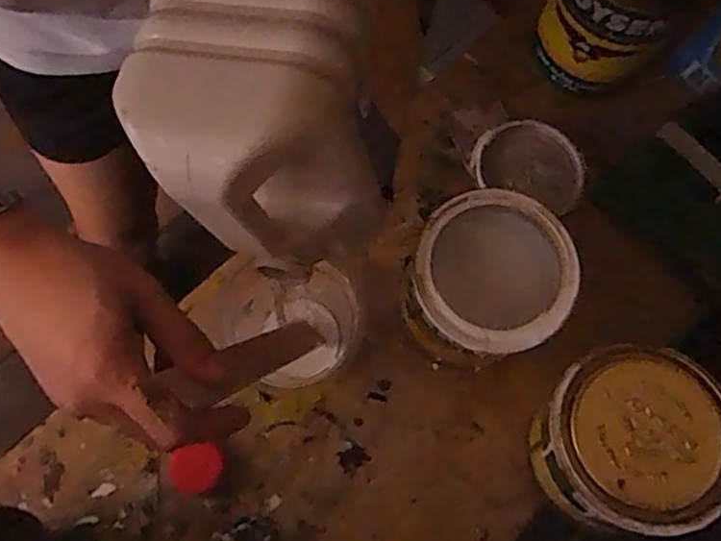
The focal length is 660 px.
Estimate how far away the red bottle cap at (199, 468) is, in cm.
49.1
